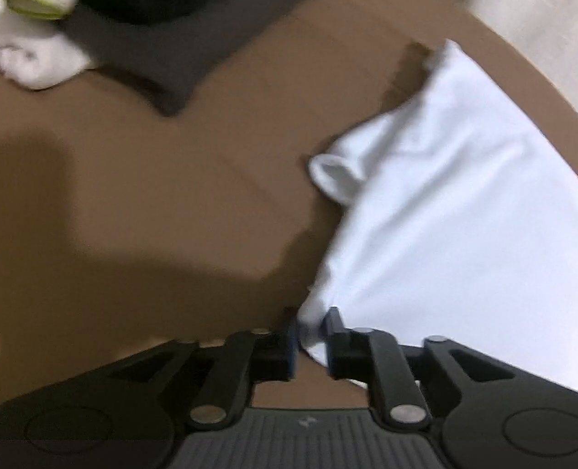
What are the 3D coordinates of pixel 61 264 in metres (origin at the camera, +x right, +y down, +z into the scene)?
(-0.134, 0.015, 0.168)

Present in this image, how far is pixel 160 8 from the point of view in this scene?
19.4cm

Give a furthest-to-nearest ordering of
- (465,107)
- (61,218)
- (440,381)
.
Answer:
(465,107) > (61,218) > (440,381)

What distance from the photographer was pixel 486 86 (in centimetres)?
27.8

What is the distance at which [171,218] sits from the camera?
0.192m

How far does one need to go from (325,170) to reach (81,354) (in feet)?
0.608

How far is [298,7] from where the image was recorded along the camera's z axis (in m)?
0.284

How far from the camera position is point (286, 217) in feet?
0.683

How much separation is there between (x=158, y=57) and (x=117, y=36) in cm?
4.2

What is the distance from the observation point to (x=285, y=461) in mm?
50

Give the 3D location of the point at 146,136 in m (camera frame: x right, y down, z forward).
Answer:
(-0.095, -0.066, 0.207)

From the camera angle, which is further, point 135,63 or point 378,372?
point 135,63

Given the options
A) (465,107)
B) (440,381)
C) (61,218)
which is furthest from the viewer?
(465,107)

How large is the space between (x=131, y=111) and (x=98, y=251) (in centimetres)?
10.2

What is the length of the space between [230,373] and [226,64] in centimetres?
23.5

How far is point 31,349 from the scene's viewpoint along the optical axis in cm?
14.7

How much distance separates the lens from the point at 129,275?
0.175 metres

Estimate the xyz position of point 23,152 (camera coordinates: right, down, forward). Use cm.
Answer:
(-18.9, -6.2, 18.2)

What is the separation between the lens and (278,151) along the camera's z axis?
22.3 cm

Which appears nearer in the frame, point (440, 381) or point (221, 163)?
point (440, 381)

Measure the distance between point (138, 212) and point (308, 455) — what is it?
0.174 m

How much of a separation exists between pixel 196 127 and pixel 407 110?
0.523 ft
